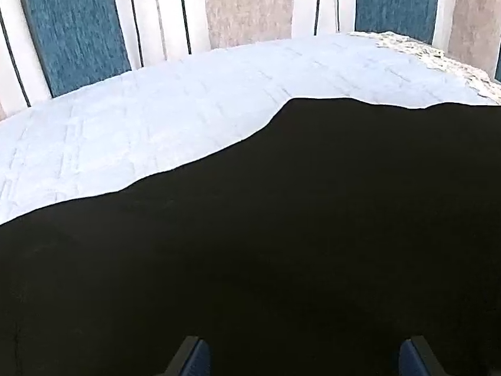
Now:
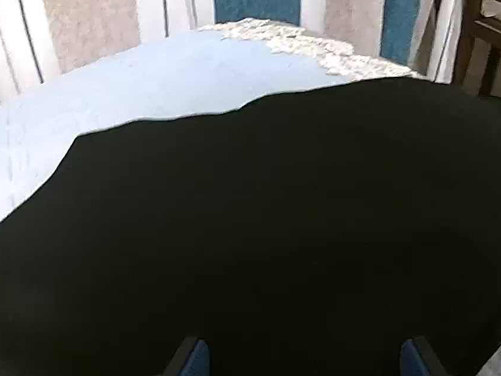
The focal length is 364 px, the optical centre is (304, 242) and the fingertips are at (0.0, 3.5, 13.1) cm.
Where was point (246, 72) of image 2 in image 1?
[411, 80]
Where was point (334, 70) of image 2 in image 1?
[482, 92]
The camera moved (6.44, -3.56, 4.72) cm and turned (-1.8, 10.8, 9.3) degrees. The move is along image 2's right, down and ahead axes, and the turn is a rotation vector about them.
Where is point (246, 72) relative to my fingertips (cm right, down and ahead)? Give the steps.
In image 1: (411, 80)
Lens distortion: too large to triangulate
Depth ≈ 27.3 cm
Right of the camera ≈ -4.7 cm
Down from the camera ≈ -13.9 cm
Offset = (right, down, depth) - fingertips = (-4.7, -13.9, 27.3) - (0.0, 3.5, 13.1) = (-4.7, -17.4, 14.2) cm
Would the fingertips close on that exact spot? no
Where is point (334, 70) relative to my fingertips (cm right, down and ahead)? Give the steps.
In image 1: (482, 92)
Lens distortion: too large to triangulate
Depth ≈ 28.1 cm
Right of the camera ≈ 2.5 cm
Down from the camera ≈ -14.5 cm
Offset = (right, down, depth) - fingertips = (2.5, -14.5, 28.1) - (0.0, 3.5, 13.1) = (2.5, -18.0, 15.0) cm
Would the fingertips close on that exact spot? no
